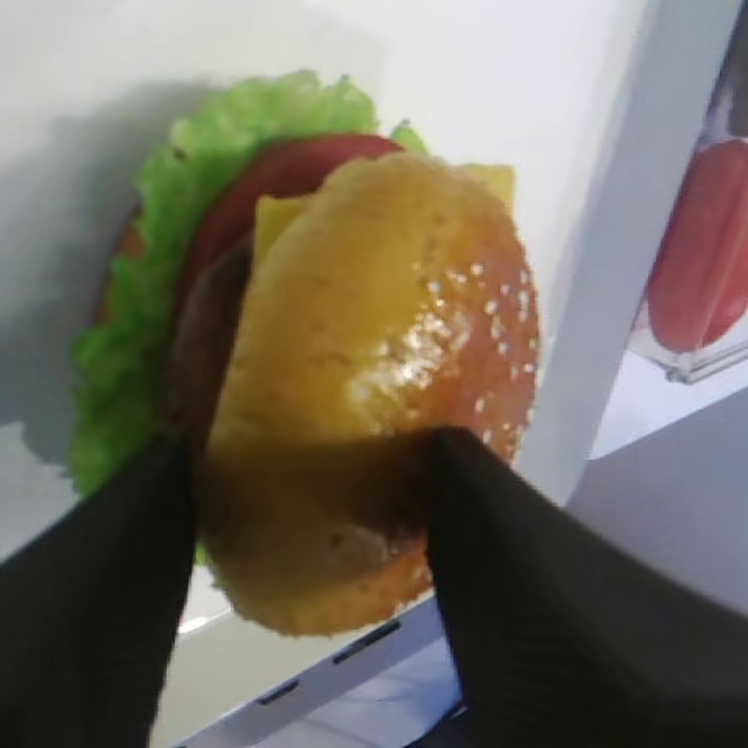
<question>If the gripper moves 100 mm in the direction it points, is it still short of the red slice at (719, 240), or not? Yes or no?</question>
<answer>yes</answer>
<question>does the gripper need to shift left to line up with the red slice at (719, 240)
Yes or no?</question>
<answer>no</answer>
